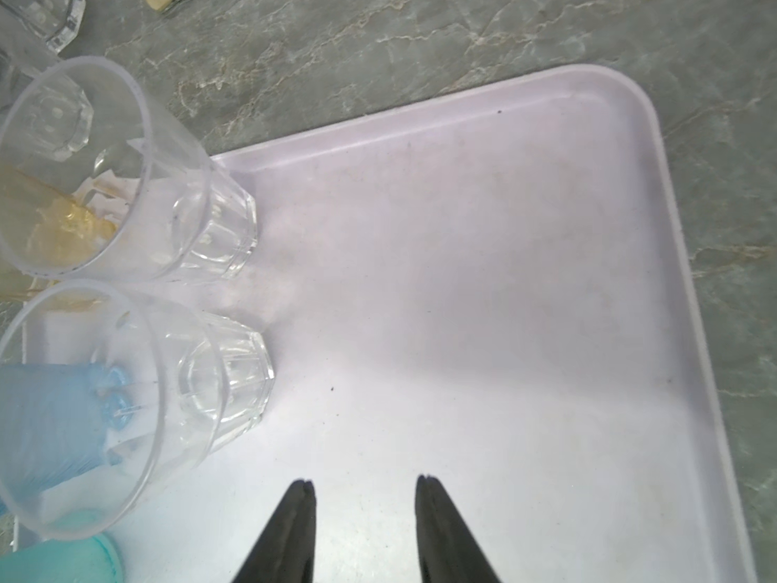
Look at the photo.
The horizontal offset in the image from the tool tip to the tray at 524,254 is 8.2 cm right.
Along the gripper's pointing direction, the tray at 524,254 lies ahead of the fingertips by 10.2 cm.
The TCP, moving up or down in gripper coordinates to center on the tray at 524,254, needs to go 2.4 cm up.
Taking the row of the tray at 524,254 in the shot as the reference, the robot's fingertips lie below it.
